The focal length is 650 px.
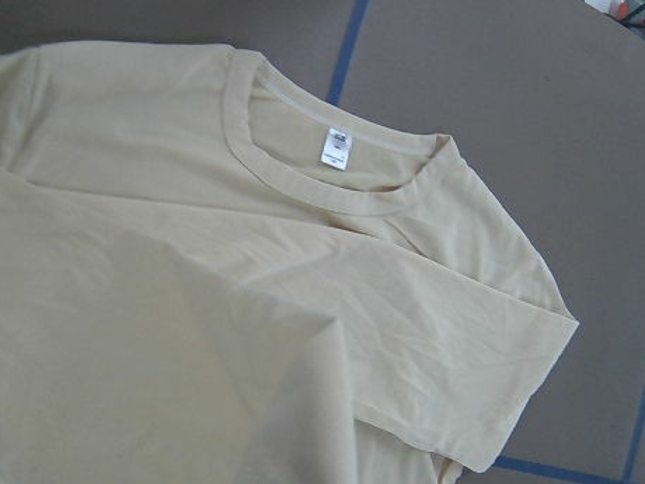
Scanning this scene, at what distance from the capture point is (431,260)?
51.1 centimetres

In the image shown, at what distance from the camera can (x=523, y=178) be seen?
0.55m

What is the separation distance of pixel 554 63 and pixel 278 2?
0.833 feet

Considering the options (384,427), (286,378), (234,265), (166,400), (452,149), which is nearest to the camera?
(286,378)

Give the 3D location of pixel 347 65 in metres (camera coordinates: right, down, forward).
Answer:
(0.017, -0.127, 0.478)

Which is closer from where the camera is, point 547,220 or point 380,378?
point 380,378

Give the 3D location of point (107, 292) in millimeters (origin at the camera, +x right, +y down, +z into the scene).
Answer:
(-99, 23, 294)

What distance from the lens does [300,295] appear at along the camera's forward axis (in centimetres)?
45.8

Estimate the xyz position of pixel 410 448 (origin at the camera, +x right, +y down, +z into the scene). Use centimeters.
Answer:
(6.7, 15.8, 49.5)

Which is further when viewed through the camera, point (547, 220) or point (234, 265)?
point (547, 220)

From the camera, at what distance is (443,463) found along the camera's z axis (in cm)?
51.1

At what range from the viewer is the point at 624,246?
0.61 meters

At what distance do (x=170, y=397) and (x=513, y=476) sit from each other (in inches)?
15.09

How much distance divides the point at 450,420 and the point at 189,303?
30.5 cm

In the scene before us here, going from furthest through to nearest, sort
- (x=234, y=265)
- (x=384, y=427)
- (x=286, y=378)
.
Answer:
(x=384, y=427), (x=234, y=265), (x=286, y=378)

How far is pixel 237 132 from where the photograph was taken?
0.44m

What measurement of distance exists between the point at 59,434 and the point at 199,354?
2.89 inches

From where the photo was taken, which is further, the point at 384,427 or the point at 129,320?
the point at 384,427

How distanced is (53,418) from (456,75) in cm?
39.0

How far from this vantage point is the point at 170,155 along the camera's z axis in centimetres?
41.8

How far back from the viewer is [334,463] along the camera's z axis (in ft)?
0.54

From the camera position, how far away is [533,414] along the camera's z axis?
558mm

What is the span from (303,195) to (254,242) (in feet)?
0.16
